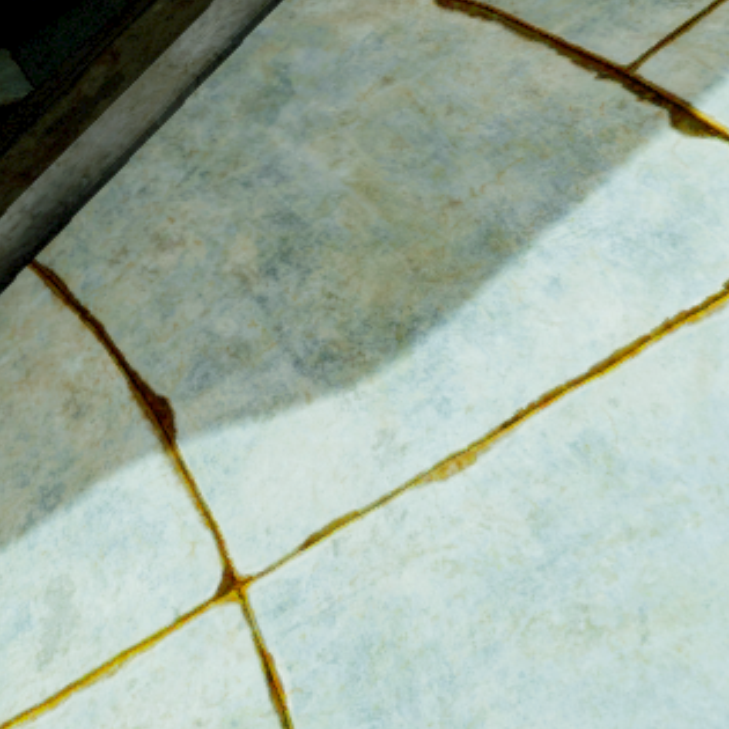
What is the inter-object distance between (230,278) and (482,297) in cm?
70

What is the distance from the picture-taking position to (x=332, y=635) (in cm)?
134

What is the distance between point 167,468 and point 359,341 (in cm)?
53

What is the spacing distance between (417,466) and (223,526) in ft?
1.45

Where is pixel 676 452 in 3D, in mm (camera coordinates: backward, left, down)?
(-1333, -578, 166)

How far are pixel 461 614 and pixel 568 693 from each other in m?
0.23

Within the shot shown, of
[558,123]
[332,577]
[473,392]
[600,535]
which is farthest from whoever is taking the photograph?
[558,123]

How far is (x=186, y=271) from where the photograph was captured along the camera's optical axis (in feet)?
6.96

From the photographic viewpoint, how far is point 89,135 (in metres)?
2.63

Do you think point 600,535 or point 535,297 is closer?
point 600,535

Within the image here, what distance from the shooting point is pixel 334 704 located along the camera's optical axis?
1.26 m

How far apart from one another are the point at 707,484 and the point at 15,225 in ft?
7.10

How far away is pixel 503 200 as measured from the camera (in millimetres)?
1872

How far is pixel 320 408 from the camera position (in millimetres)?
1679

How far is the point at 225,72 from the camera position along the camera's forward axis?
2.64m

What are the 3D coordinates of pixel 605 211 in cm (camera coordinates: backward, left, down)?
(-174, -55, -33)

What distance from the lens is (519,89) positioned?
6.87ft

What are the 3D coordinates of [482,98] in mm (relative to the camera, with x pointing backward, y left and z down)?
(-2123, -321, -684)

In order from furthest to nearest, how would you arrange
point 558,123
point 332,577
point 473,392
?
point 558,123 → point 473,392 → point 332,577

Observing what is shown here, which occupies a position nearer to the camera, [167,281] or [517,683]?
[517,683]

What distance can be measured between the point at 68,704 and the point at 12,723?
0.44ft

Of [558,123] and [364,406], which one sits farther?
[558,123]

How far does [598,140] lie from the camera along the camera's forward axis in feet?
6.18
